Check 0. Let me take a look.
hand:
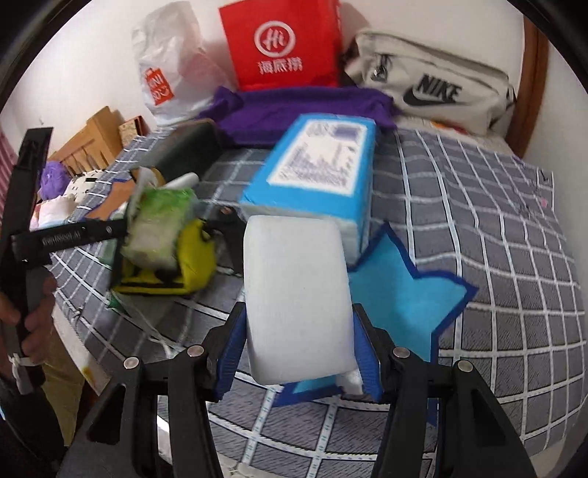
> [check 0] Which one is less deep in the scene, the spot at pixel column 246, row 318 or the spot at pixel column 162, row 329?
It's the spot at pixel column 246, row 318.
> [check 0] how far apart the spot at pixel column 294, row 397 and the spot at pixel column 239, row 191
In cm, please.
That's roughly 21.8 cm.
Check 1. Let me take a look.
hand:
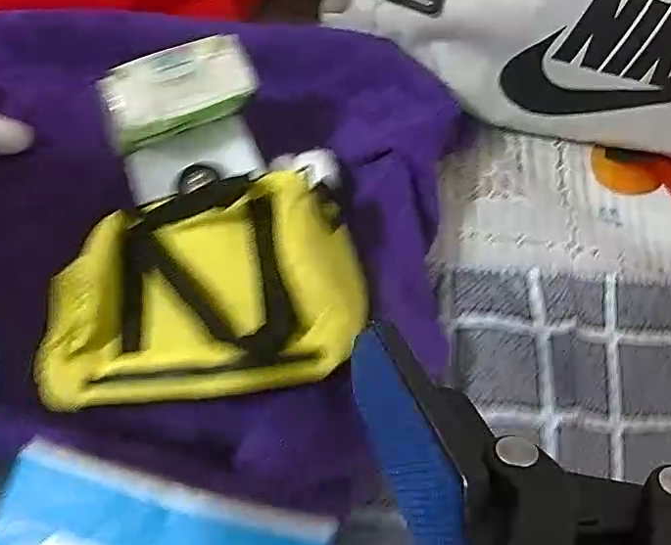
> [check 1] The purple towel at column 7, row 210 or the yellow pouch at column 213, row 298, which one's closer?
The yellow pouch, it seems.
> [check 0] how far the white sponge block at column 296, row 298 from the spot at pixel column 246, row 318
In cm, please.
It comes to 2.7 cm.
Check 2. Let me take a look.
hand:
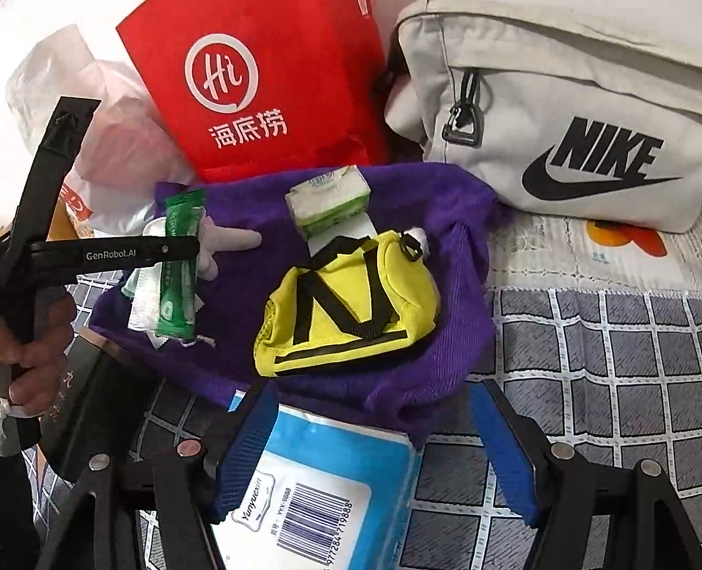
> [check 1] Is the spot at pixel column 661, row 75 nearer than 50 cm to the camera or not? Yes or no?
yes
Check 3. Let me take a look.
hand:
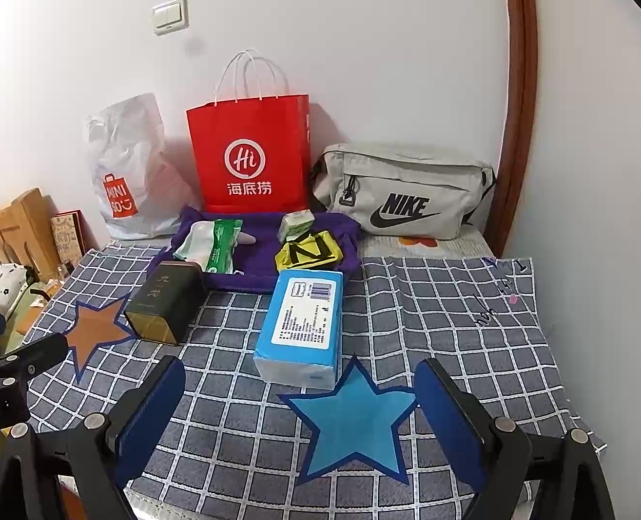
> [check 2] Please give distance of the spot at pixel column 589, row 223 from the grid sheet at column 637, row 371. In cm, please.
About 13.9 cm, straight-line.
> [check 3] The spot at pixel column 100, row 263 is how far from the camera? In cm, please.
53.3 cm, roughly.
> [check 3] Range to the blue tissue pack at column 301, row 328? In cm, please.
Estimated at 33.8 cm.
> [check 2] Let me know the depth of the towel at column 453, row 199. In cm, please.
Around 23.4 cm.
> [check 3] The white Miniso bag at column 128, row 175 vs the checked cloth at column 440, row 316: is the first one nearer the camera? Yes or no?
no
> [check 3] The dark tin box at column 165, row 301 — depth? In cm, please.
It's about 36.5 cm away.
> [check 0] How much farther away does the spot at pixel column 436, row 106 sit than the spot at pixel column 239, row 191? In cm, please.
It's 5.1 cm deeper.
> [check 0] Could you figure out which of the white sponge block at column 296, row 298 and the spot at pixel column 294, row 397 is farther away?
The farther one is the spot at pixel column 294, row 397.
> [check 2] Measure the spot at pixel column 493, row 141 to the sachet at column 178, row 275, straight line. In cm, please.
Estimated: 26.8 cm.
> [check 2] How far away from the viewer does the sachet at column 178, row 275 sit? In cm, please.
Roughly 24.7 cm from the viewpoint.
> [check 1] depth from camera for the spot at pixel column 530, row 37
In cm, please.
It's roughly 24.6 cm from the lens.
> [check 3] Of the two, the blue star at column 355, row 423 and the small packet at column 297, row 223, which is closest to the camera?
The blue star.
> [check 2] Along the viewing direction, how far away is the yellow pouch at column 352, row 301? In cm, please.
Depth: 19.2 cm.
